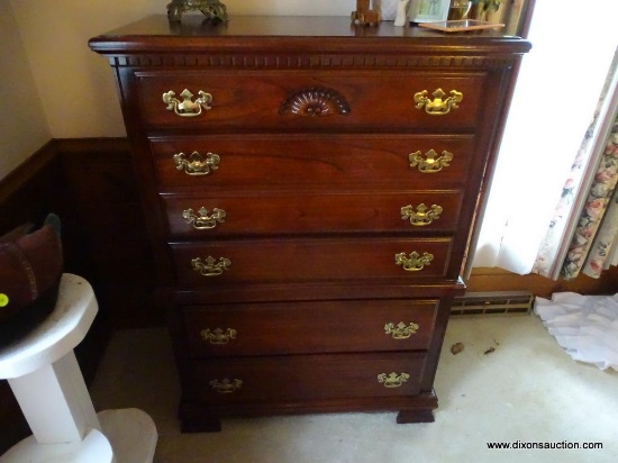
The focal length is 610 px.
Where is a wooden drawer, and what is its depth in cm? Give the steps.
Position in the image: (335, 93)
Endpoints: (139, 97), (480, 100)
Size in pixels = √((480 - 139)² + (100 - 97)²) = 341 px
True size ≈ 78.4 cm
Depth = focal length × true size / size in pixels = 610 × 78.4 / 341 = 140.2 cm
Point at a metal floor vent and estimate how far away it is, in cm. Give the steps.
Position in the image: (493, 302)
Endpoints: (453, 305), (533, 301)
Size in pixels = √((533 - 453)² + (305 - 301)²) = 80 px
True size ≈ 32.2 cm
Depth = focal length × true size / size in pixels = 610 × 32.2 / 80 = 245.5 cm
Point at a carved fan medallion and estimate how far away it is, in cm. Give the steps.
Position in the image: (315, 103)
Endpoints: (281, 106), (346, 102)
Size in pixels = √((346 - 281)² + (106 - 102)²) = 65 px
True size ≈ 15.1 cm
Depth = focal length × true size / size in pixels = 610 × 15.1 / 65 = 141.7 cm
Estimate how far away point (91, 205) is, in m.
2.025
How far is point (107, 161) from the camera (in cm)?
193.4
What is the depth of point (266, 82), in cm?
136.9
